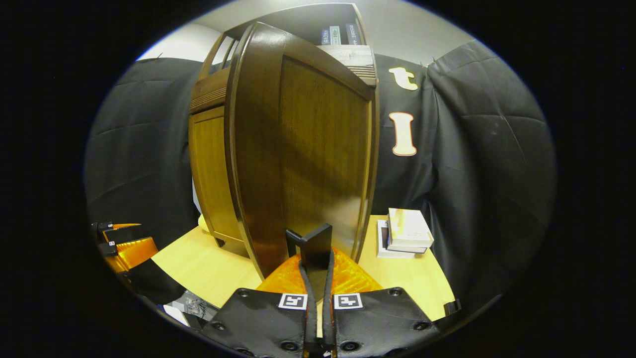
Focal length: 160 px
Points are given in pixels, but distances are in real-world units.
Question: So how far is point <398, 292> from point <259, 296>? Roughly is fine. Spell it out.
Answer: seven centimetres

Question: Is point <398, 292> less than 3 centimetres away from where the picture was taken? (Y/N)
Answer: N

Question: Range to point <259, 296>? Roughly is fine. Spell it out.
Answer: five centimetres

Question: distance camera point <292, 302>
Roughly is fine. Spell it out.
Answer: five centimetres

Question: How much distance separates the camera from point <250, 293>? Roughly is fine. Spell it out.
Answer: five centimetres

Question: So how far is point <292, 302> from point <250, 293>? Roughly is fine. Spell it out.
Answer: two centimetres

